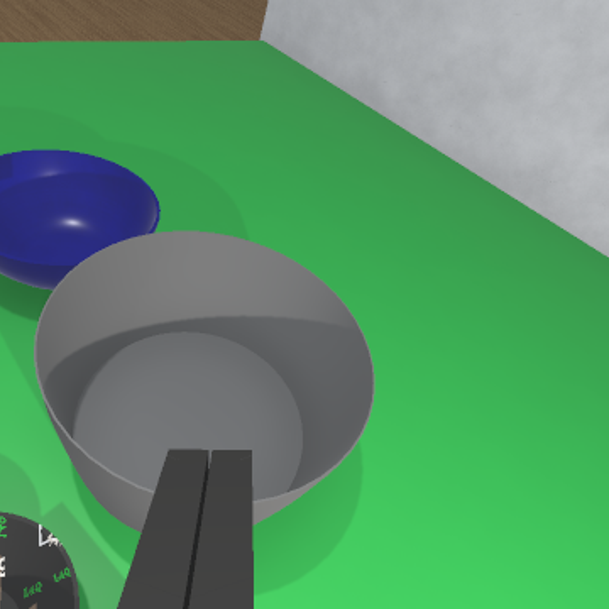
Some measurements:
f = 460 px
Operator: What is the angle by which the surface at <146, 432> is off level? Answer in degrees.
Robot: about 0 deg
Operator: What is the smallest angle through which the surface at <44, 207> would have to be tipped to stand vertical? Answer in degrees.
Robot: about 43 deg
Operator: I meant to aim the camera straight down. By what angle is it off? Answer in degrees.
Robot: about 48 deg
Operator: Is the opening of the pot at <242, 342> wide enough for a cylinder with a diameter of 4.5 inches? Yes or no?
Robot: yes
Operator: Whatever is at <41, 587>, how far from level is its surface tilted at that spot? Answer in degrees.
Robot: about 47 deg
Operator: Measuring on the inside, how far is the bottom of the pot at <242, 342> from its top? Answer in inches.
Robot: about 3.7 inches
